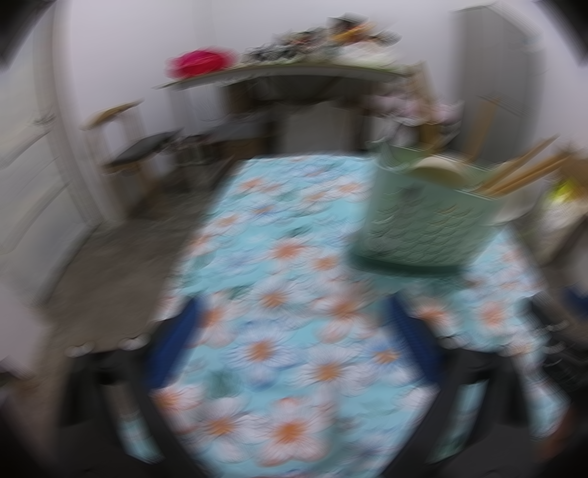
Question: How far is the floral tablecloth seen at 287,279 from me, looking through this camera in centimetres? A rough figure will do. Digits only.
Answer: 25

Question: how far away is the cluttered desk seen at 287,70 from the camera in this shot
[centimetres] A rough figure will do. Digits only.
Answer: 78

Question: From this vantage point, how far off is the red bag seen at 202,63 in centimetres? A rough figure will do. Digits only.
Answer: 77

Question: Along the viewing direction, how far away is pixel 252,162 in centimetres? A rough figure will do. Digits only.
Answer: 51

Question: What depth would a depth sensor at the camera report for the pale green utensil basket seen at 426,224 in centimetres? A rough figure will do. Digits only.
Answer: 20

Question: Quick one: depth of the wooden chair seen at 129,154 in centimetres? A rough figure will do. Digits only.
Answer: 96

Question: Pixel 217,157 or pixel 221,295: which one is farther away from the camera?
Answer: pixel 217,157

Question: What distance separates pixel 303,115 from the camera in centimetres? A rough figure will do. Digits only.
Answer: 129

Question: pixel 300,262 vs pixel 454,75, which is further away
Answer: pixel 454,75

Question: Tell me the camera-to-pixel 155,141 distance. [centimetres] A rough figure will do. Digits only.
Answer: 107

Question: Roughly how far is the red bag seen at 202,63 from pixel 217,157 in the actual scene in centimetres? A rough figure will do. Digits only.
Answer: 101

